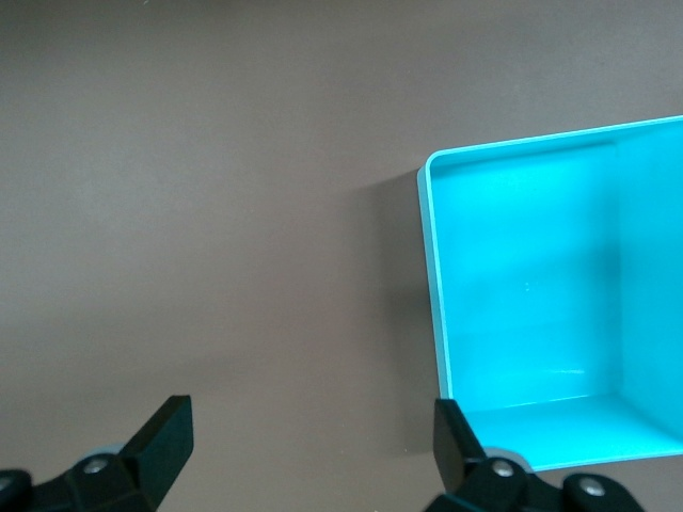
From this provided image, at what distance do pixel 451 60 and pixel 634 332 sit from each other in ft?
1.20

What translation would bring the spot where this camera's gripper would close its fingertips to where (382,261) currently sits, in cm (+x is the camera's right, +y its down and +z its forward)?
(5.4, -5.5, 30.6)

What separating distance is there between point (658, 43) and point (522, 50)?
0.14m

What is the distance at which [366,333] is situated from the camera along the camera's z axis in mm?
483

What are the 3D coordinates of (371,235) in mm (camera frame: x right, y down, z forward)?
(31, -25, 465)

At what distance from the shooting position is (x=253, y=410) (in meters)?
0.50

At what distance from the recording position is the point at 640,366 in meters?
0.46

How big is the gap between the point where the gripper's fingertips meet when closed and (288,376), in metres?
0.34

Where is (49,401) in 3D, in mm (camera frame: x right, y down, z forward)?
(-358, 175, 497)

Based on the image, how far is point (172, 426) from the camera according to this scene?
0.13 meters

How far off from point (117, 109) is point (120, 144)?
3.7 cm

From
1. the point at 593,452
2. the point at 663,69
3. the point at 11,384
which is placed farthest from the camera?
the point at 11,384

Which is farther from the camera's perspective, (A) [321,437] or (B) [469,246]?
(A) [321,437]

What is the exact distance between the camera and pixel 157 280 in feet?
1.55

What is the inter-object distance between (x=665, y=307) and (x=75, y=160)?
645 millimetres

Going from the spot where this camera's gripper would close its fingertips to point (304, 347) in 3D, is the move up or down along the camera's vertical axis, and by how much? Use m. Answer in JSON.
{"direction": "down", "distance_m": 0.046}

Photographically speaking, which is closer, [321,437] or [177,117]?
[177,117]

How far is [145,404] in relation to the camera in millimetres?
497

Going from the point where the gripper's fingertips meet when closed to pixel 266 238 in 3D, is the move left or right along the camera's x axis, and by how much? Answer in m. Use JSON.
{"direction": "left", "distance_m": 0.077}

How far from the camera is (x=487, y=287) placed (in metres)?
0.47

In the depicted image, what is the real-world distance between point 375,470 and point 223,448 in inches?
7.48

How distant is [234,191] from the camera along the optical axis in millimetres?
457

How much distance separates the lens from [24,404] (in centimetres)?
49.7

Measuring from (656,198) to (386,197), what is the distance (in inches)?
10.65

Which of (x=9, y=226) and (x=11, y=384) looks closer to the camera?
(x=9, y=226)

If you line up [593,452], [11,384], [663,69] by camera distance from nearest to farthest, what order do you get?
[593,452] → [663,69] → [11,384]

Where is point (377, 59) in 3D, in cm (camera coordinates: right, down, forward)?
(3.5, -21.0, 43.5)
